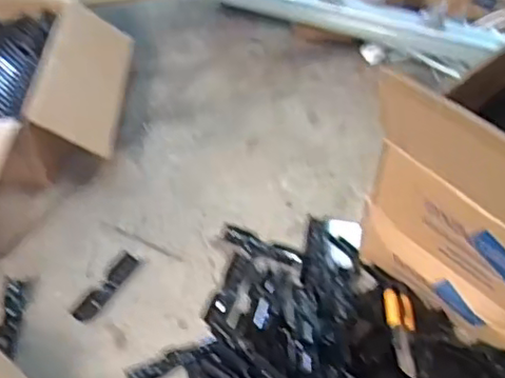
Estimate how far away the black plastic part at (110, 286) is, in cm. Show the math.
Endpoints: (134, 255), (77, 320)
True size ~ 12.7 cm
Size in the image = sqrt((134 - 77)**2 + (320 - 255)**2) = 86 px
Focal length ~ 660 px
Distance = focal length * true size / size in the image = 660 * 12.7 / 86 = 97.5 cm
